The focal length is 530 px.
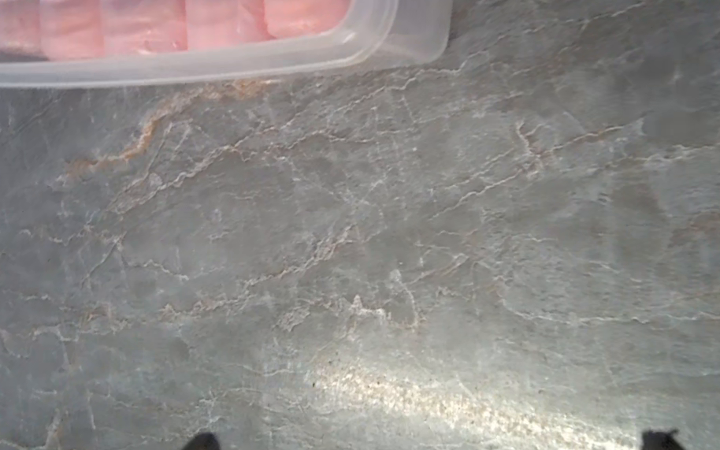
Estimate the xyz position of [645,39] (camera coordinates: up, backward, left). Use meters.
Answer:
(0.067, -0.189, -0.112)

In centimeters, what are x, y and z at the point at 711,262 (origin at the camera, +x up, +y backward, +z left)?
(-1.3, -18.8, -13.4)

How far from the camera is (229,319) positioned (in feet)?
1.000

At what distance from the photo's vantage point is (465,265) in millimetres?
236

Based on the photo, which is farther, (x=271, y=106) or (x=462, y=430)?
(x=271, y=106)

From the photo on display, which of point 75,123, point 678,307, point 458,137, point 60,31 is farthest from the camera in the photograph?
point 75,123

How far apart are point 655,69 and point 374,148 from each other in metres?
0.126

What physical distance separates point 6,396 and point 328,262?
0.278 m

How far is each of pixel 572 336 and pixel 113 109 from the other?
0.283 metres

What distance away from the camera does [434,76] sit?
233 mm

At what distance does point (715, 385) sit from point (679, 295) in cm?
3.4

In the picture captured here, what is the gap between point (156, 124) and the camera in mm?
317

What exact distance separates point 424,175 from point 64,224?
24.8cm

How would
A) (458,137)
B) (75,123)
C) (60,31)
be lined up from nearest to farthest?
(458,137), (60,31), (75,123)

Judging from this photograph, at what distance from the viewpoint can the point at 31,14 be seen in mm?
281

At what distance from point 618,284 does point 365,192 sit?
11.9 centimetres

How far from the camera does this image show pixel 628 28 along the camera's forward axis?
0.192 m

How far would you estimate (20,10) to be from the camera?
28.2 centimetres

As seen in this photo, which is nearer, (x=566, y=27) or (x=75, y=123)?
(x=566, y=27)

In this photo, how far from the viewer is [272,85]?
276 mm

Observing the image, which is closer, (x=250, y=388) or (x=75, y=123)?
(x=250, y=388)

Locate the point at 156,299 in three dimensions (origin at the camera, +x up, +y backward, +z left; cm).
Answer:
(-3.8, -33.0, 11.5)

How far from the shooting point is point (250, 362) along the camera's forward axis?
0.987 feet
